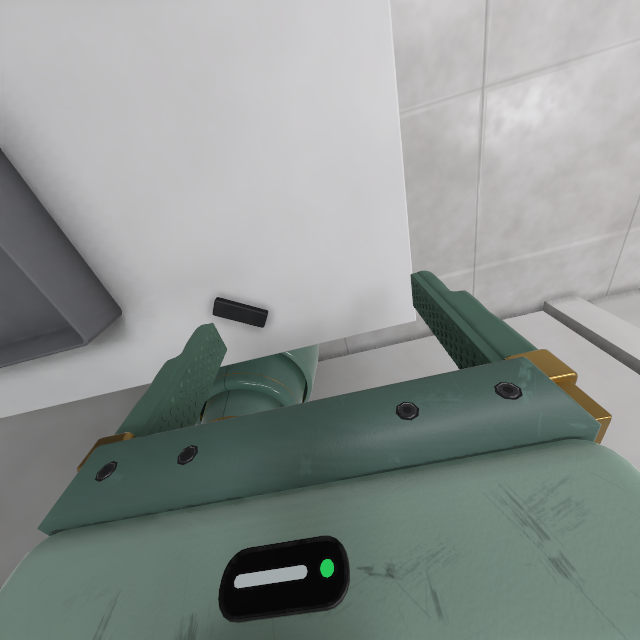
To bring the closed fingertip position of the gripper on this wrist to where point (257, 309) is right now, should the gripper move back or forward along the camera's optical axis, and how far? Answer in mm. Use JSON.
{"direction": "forward", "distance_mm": 104}

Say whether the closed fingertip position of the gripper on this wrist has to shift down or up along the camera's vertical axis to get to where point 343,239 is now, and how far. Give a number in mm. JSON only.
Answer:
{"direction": "up", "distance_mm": 65}

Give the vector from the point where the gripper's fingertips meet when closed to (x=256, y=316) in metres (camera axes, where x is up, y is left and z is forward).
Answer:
(0.000, 0.056, 0.105)

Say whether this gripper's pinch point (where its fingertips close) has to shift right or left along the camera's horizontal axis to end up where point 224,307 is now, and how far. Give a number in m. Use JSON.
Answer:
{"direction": "left", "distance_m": 0.085}

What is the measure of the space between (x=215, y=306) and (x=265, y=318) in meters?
0.047

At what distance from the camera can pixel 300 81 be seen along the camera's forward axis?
176mm

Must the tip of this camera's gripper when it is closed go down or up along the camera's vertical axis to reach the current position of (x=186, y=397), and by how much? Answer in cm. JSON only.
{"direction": "down", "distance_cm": 3.6}

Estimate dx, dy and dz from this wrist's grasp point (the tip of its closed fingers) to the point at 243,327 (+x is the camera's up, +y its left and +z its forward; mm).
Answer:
(-11, 73, 120)

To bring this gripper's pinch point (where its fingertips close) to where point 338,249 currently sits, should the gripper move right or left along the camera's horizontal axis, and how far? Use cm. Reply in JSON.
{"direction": "right", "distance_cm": 2.0}

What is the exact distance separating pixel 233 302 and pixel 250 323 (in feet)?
0.084

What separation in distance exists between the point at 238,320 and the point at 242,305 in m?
0.016

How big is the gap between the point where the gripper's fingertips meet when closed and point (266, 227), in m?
0.109

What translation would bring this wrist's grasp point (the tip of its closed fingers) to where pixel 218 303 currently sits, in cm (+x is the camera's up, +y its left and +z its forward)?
(1.2, 8.9, 9.6)

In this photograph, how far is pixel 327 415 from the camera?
6.2 centimetres

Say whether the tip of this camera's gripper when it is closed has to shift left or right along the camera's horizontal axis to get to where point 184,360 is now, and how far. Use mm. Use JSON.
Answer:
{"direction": "left", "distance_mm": 58}

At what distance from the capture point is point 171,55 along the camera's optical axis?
6.58 inches

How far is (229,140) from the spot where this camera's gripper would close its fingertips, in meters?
0.142

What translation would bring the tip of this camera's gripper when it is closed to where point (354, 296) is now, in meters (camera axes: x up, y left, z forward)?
(0.019, -0.037, 0.107)

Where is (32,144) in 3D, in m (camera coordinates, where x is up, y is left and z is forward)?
(0.122, 0.199, 0.187)

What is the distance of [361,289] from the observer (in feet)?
0.840
